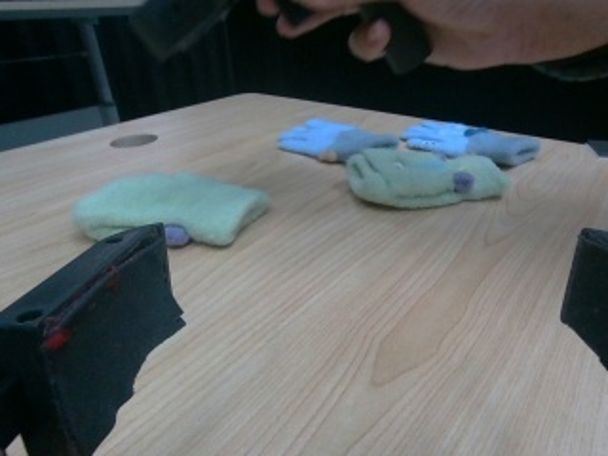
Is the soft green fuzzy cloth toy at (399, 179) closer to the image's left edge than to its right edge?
no

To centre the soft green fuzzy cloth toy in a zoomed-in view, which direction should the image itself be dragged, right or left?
left

